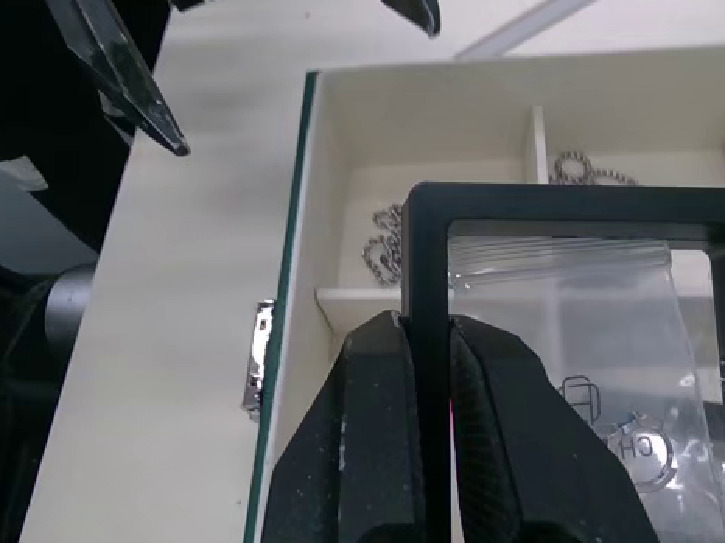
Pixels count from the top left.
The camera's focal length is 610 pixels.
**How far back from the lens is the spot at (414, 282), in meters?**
0.101 meters

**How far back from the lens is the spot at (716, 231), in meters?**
0.103 meters

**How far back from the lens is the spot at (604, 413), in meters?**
0.101 meters

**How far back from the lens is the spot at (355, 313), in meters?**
0.211 meters

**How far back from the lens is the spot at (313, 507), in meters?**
0.061 meters

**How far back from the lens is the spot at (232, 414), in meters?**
0.228 meters

